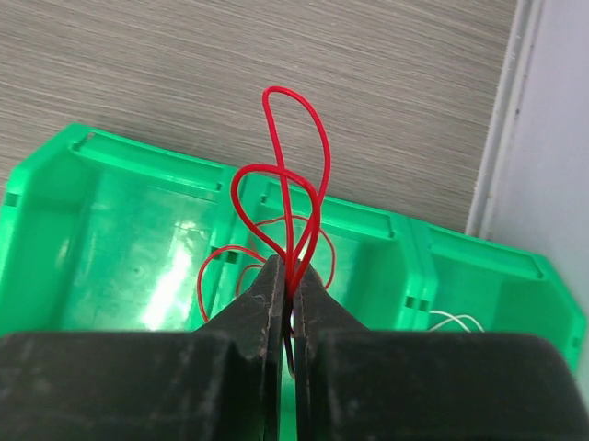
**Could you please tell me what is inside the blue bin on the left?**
The bin on the left is actually green, and it looks empty.

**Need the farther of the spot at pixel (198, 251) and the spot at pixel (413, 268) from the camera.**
The spot at pixel (198, 251).

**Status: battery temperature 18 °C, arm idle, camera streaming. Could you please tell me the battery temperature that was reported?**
The reported battery temperature is 18 °C.

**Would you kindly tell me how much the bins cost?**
I'm sorry, but the price of the bins can't be told from a photo.

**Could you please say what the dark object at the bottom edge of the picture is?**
Black gripper fingers

